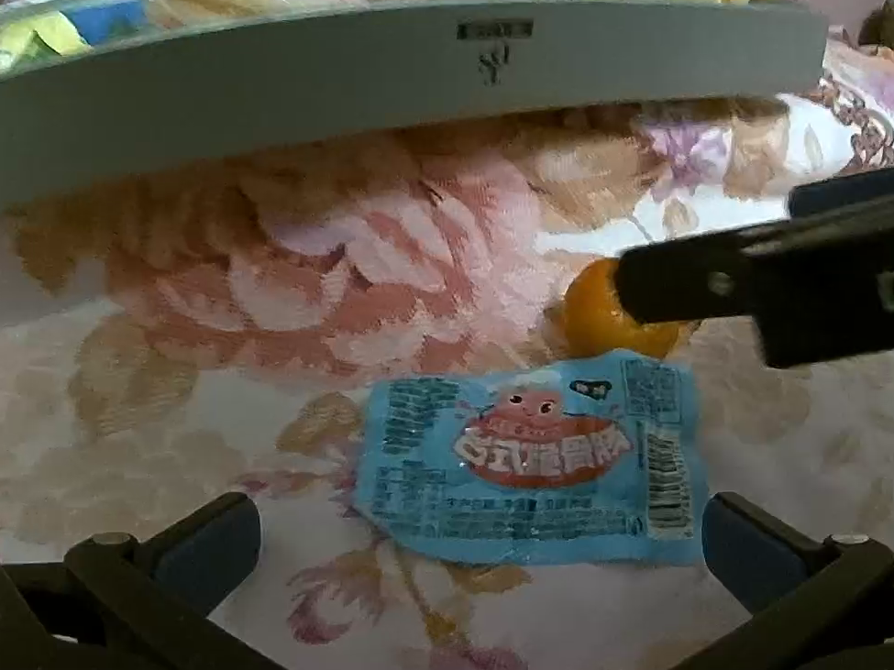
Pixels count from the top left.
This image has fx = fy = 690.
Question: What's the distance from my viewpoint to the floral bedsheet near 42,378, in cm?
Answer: Around 17.6 centimetres.

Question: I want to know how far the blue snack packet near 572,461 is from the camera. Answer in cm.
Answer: Around 16.4 centimetres.

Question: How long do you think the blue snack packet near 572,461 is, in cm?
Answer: About 8.4 centimetres.

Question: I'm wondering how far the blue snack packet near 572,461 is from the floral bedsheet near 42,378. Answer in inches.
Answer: My estimate is 6.1 inches.

